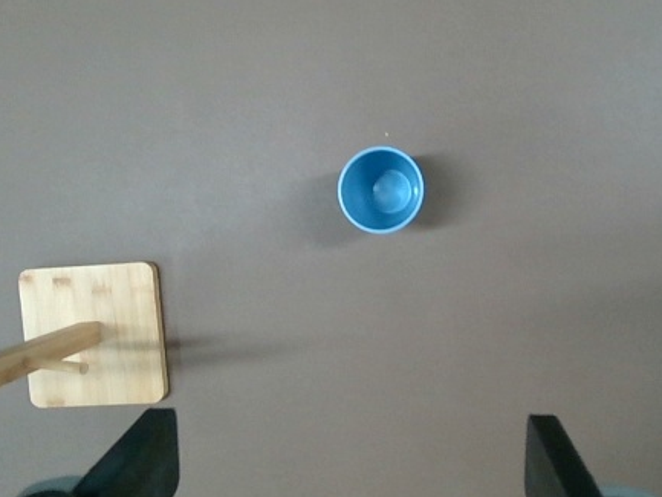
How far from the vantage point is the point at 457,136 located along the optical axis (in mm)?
622

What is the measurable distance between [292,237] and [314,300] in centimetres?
7.3

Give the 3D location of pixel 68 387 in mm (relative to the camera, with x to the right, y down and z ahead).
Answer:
(-298, 158, 712)

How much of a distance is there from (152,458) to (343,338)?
0.52 m

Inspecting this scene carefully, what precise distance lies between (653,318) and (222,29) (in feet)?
1.85

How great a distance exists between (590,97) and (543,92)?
50 millimetres

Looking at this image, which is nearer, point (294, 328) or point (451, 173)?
point (451, 173)

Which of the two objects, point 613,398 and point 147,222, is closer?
point 613,398

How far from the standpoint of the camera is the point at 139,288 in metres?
0.69

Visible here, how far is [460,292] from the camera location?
635mm

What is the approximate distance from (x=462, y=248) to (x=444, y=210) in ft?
0.15

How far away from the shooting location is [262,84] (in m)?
0.65

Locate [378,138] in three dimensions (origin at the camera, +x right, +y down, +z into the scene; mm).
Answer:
(52, -120, 637)

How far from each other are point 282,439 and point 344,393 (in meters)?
0.09

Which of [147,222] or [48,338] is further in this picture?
[147,222]

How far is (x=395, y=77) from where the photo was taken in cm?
62.9

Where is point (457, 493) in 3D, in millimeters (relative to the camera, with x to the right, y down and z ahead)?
(141, 270, 653)

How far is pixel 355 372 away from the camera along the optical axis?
26.07 inches

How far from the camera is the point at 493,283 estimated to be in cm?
62.8

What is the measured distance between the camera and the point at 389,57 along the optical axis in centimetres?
62.8

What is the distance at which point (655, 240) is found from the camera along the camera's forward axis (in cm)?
59.5
